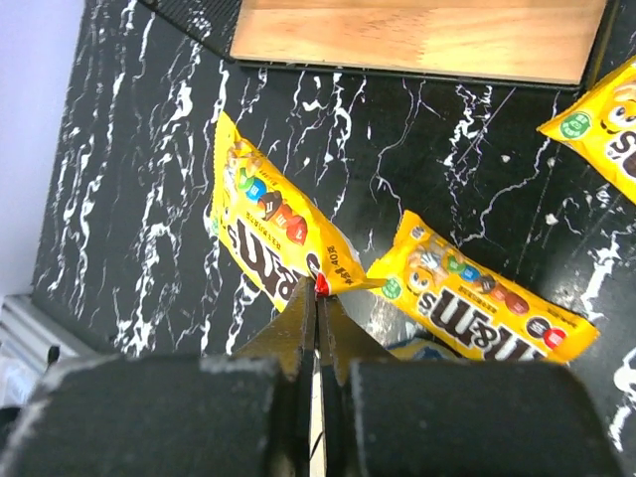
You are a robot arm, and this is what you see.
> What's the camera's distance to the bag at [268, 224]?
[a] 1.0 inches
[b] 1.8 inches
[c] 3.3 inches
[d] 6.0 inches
d
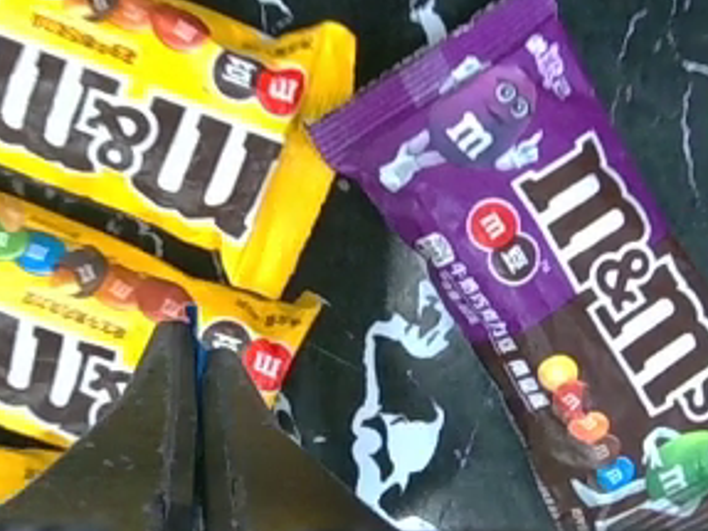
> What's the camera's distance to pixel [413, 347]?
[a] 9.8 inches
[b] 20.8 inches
a
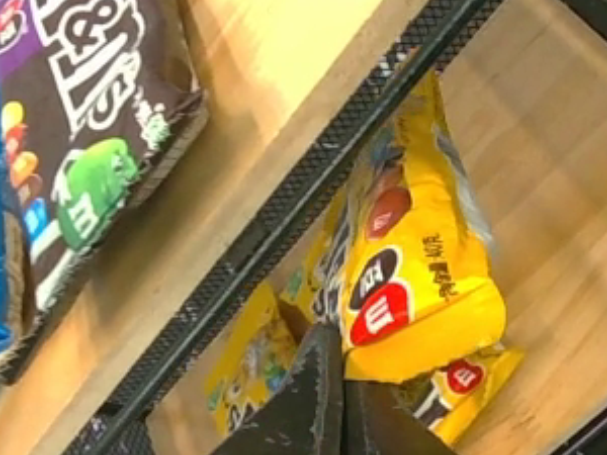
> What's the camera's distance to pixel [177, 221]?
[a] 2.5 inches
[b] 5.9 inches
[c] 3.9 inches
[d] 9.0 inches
b
